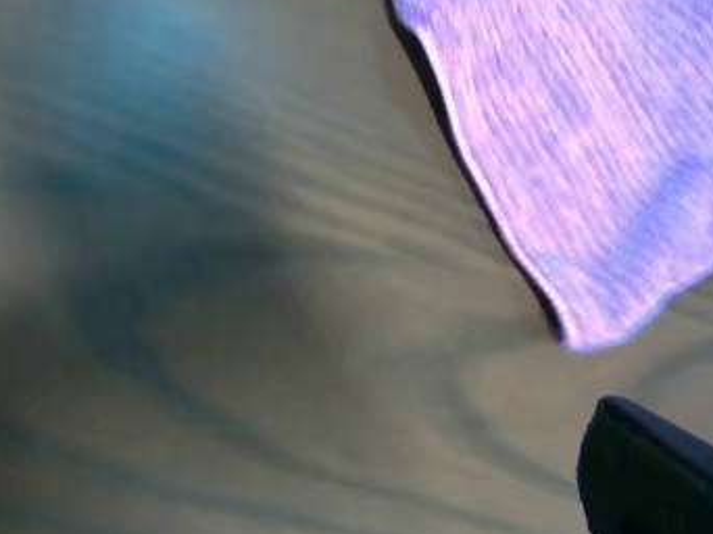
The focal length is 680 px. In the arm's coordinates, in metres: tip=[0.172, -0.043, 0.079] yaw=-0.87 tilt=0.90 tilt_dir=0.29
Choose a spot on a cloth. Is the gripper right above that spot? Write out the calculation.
Cloth: pixel (595, 3)
Spot straight below the gripper: (97, 430)
Gap right in the picture ≈ 0.217 m
Gap up in the picture ≈ 0.192 m
Picture right, in the arm's axes = (cos(yaw), sin(yaw)) = (cos(-0.87), sin(-0.87)) = (0.645, -0.764)
Picture up, in the arm's axes = (-sin(yaw), cos(yaw)) = (0.764, 0.645)
Move = gap right × picture right + gap up × picture up = 0.217 × (0.645, -0.764) + 0.192 × (0.764, 0.645) = (0.287, -0.042) m
New position = tip + move = (0.172, -0.043) + (0.287, -0.042) = (0.459, -0.085) m
Distance to move = √(0.287² + (-0.042)²) = 0.290 m
Lined up (within 0.02 m)? 0.290 ≥ 0.02, so no
